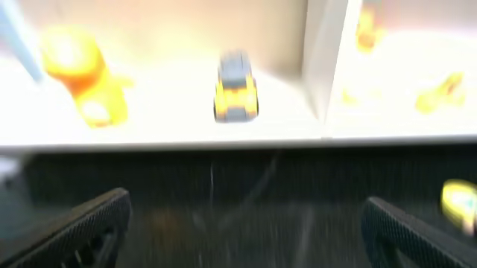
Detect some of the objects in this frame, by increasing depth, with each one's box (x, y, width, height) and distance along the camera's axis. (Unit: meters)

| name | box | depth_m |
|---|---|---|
| yellow round object | [41, 26, 63, 55] | 0.281 |
| orange toy figure | [42, 27, 85, 100] | 0.282 |
| small yellow toy | [441, 179, 36, 56] | 0.324 |
| yellow toy truck | [214, 51, 45, 71] | 0.335 |
| small yellow toy | [415, 72, 50, 42] | 0.335 |
| orange toy figure | [356, 8, 28, 45] | 0.360 |

